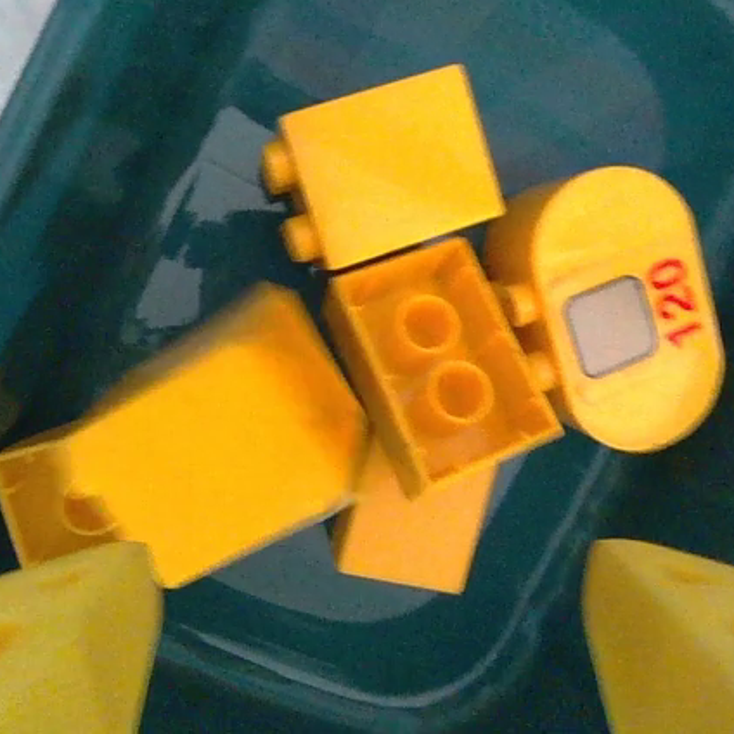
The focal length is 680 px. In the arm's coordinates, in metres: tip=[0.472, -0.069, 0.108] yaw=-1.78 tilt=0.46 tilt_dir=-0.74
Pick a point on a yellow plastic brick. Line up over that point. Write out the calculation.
Yellow plastic brick: pixel (435, 362)
Spot straight below the gripper: (316, 483)
Error right in the image ≈ 0.024 m
Error up in the image ≈ 0.023 m
Image right, in the arm's axes = (cos(yaw), sin(yaw)) = (cos(-1.78), sin(-1.78)) = (-0.208, -0.978)
Image up, in the arm's axes = (-sin(yaw), cos(yaw)) = (0.978, -0.208)
Move = error right × image right + error up × image up = 0.024 × (-0.208, -0.978) + 0.023 × (0.978, -0.208) = (0.018, -0.028) m
Target = tip + move = (0.472, -0.069) + (0.018, -0.028) = (0.490, -0.097) m
Length of the move = √(0.018² + (-0.028)²) = 0.033 m
Lined up before the move (within 0.02 m)? 0.033 ≥ 0.02, so no
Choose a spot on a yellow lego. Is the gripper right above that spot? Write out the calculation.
Yellow lego: pixel (385, 167)
Spot straight below the gripper: (316, 483)
Error right in the image ≈ 0.014 m
Error up in the image ≈ 0.062 m
Image right, in the arm's axes = (cos(yaw), sin(yaw)) = (cos(-1.78), sin(-1.78)) = (-0.208, -0.978)
Image up, in the arm's axes = (-sin(yaw), cos(yaw)) = (0.978, -0.208)
Move = error right × image right + error up × image up = 0.014 × (-0.208, -0.978) + 0.062 × (0.978, -0.208) = (0.058, -0.027) m
Target = tip + move = (0.472, -0.069) + (0.058, -0.027) = (0.530, -0.096) m
Length of the move = √(0.058² + (-0.027)²) = 0.064 m
Lined up (within 0.02 m)? 0.064 ≥ 0.02, so no
